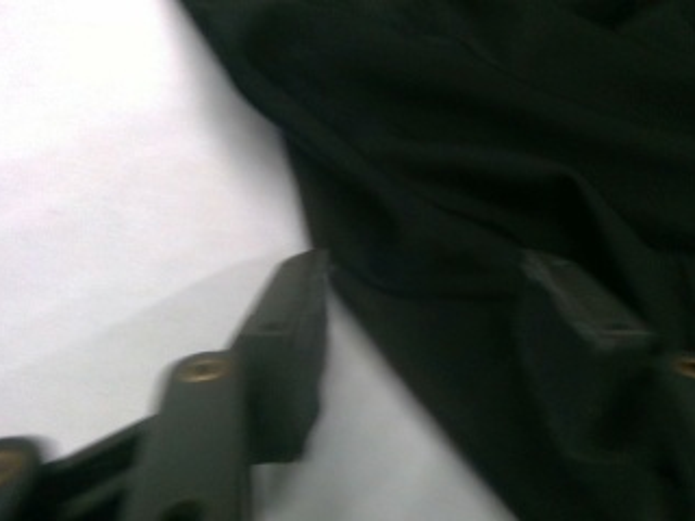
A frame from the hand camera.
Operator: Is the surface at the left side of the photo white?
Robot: Yes, the surface on the left is white.
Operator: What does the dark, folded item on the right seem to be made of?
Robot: It seems to be made of soft fabric.
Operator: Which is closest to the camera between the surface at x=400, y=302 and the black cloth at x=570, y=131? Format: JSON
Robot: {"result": "surface at x=400, y=302"}
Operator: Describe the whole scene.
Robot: A dark, wrinkled piece of material lies across a pale surface, filling most of the right side of the view. Two dark gripper fingers reach in from the lower part of the photo, one on the left and one on the right. The picture is rather blurry.
